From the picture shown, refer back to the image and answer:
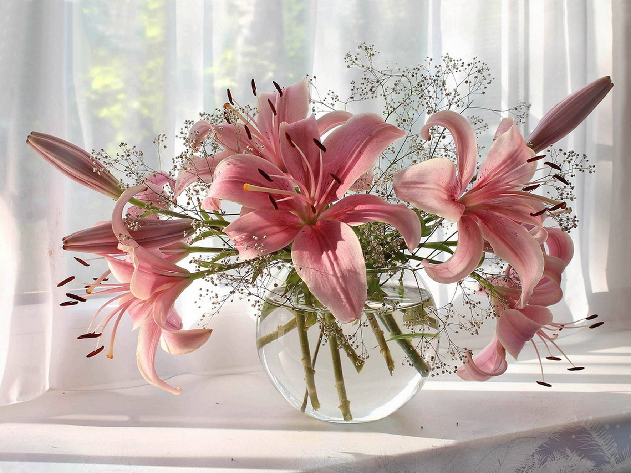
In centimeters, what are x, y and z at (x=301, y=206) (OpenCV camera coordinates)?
(-1, -3, 62)

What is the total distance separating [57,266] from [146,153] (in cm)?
26

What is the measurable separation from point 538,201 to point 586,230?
919mm

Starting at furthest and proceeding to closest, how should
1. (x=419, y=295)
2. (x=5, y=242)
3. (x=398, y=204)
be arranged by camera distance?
(x=5, y=242) → (x=419, y=295) → (x=398, y=204)

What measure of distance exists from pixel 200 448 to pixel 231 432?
69mm

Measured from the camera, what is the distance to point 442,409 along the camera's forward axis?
3.33 feet

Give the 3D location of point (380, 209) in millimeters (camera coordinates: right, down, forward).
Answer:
(66, -27, 596)

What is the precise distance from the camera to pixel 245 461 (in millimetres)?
831

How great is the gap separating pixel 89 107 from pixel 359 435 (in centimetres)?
73

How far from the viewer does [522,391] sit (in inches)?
43.1

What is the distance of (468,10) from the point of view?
1.31 metres

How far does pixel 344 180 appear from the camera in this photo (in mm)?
614

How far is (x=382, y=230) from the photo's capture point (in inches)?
29.3

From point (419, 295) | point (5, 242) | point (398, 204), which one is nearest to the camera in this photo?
point (398, 204)

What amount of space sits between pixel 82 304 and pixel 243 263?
0.57m

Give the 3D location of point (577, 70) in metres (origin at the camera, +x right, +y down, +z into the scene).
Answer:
(0.61, -0.39, 1.39)

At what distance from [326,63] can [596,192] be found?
746 mm

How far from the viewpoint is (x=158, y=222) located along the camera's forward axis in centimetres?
67

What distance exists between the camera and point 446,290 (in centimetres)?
131

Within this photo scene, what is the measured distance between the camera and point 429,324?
0.81 meters

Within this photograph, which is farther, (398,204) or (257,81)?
(257,81)

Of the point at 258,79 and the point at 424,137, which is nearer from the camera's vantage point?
the point at 424,137

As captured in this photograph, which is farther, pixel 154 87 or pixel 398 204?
pixel 154 87
